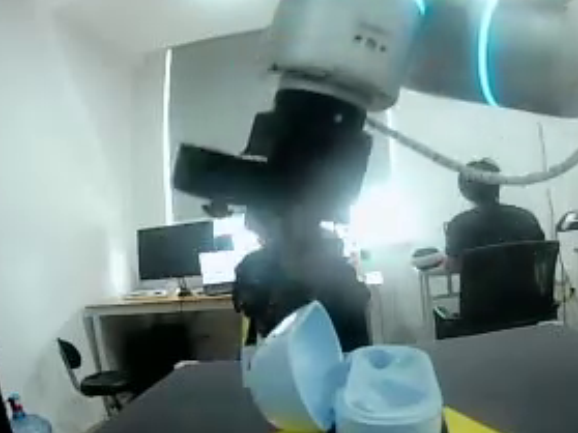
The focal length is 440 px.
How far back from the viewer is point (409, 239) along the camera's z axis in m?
2.628

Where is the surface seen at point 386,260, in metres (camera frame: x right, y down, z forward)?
(0.599, 0.268, 2.636)

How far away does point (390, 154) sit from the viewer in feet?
8.904

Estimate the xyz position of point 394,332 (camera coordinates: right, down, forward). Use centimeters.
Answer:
(63.9, 71.7, 256.5)

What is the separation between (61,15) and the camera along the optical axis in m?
2.205

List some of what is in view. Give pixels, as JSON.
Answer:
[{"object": "case", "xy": [371, 421]}]

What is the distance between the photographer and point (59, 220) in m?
2.199

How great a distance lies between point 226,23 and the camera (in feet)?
9.096

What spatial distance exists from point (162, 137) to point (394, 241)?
1.745 meters

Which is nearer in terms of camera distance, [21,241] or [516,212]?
[516,212]

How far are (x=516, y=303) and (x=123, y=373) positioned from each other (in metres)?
1.805

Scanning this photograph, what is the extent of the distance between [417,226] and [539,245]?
113.6 centimetres

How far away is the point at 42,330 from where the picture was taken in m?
1.935

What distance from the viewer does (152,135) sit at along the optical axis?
2.990m

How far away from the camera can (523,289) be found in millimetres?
1538

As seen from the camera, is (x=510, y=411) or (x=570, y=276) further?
(x=570, y=276)

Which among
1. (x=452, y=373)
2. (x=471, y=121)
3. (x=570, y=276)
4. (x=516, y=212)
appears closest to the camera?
(x=452, y=373)

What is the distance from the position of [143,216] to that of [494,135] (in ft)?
8.053
